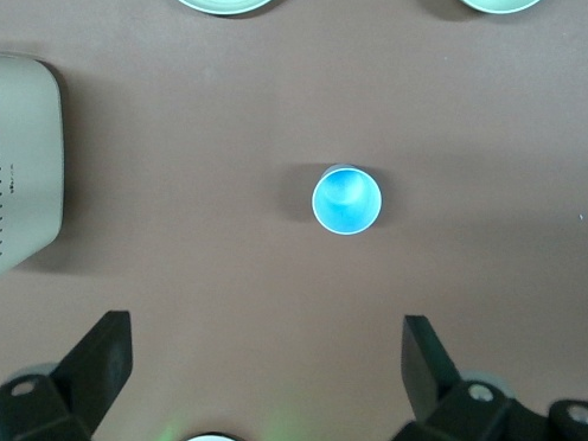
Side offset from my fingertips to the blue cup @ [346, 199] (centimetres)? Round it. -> Right 7 centimetres
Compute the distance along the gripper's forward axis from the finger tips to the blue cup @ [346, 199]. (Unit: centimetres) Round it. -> 42 centimetres
